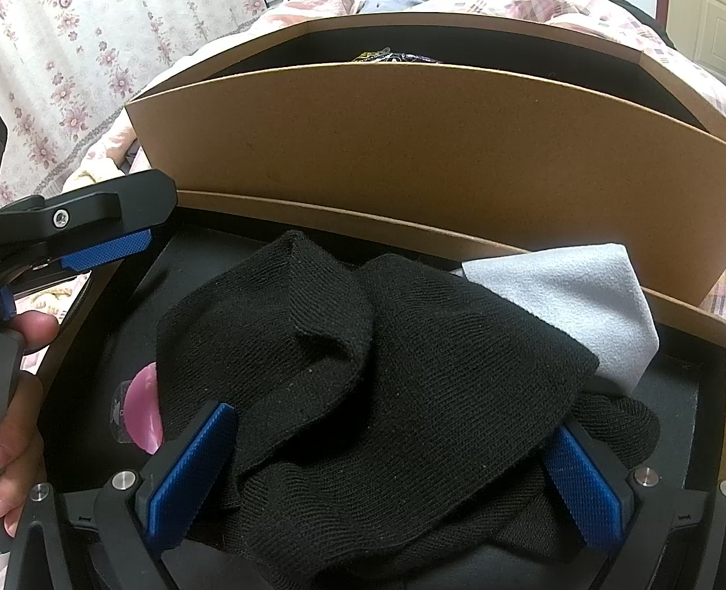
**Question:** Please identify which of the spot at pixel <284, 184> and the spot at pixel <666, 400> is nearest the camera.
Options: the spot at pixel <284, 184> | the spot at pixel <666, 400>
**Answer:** the spot at pixel <666, 400>

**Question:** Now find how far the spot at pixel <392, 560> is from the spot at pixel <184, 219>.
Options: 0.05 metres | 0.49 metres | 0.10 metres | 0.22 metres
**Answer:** 0.22 metres

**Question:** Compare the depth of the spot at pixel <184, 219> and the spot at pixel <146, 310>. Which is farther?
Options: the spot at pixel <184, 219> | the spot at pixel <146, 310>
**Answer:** the spot at pixel <184, 219>

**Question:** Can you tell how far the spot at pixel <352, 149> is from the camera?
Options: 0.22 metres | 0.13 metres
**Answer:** 0.13 metres

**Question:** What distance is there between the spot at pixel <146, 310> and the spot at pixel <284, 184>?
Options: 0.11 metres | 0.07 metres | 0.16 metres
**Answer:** 0.11 metres

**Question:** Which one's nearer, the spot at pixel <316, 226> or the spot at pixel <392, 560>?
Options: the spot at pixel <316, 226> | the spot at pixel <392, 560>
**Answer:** the spot at pixel <392, 560>

